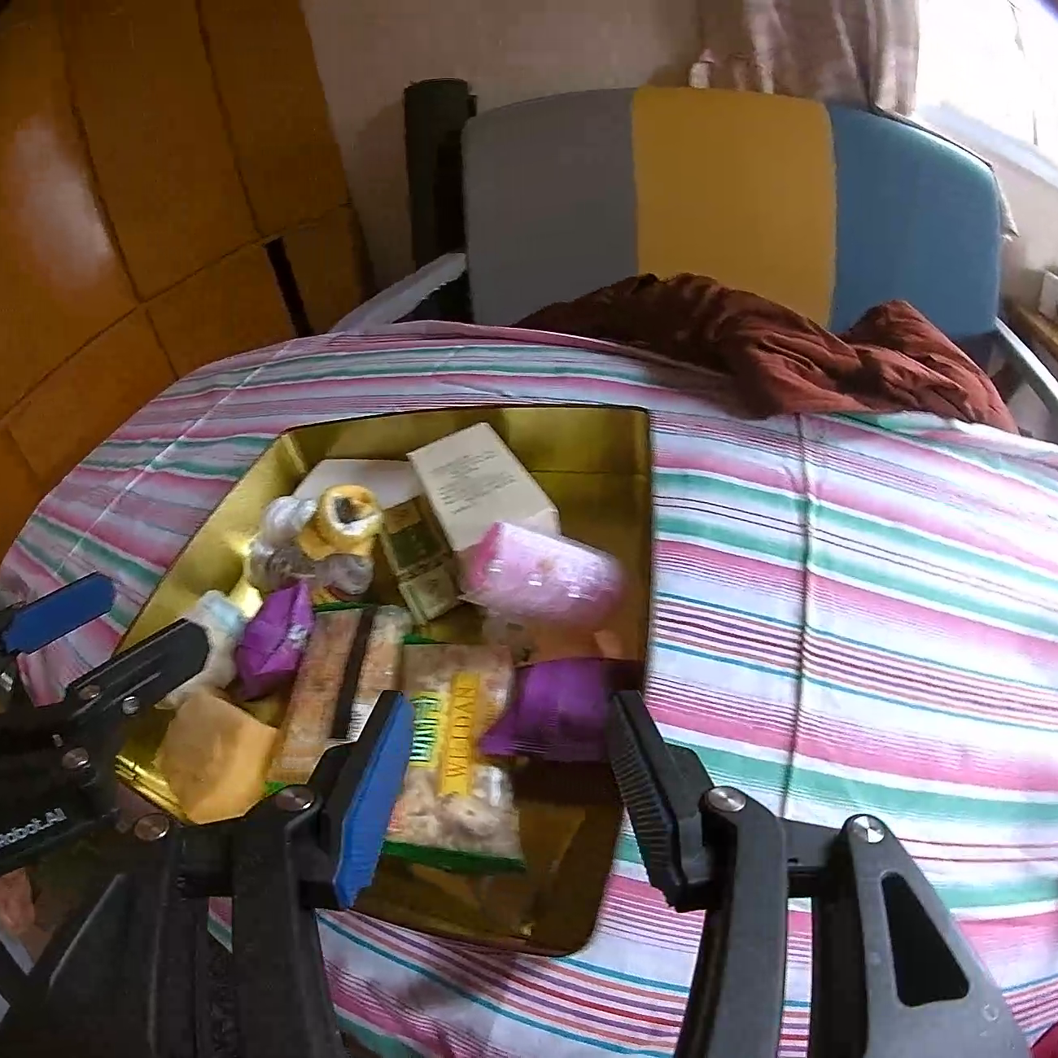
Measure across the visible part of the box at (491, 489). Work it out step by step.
Actual size ~ 5.2 cm
Opposite edges: (435, 515), (528, 473)
Size in the image = sqrt((528 - 435)**2 + (515 - 473)**2) = 102 px
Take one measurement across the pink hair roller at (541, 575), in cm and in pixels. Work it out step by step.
Actual size ~ 3.6 cm
Opposite edges: (530, 619), (551, 536)
Size in the image = sqrt((551 - 530)**2 + (619 - 536)**2) = 86 px
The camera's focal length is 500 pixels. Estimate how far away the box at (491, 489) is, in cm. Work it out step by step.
Depth = focal length * actual size / size in the image = 500 * 5.2 / 102 = 25.5 cm
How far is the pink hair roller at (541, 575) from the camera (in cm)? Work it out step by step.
Depth = focal length * actual size / size in the image = 500 * 3.6 / 86 = 20.9 cm
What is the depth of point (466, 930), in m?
0.161
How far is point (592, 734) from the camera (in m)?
0.173
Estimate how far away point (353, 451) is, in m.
0.361
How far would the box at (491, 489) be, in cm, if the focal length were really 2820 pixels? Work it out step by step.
Depth = focal length * actual size / size in the image = 2820 * 5.2 / 102 = 143.8 cm
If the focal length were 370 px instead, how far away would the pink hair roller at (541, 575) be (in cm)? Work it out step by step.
Depth = focal length * actual size / size in the image = 370 * 3.6 / 86 = 15.5 cm
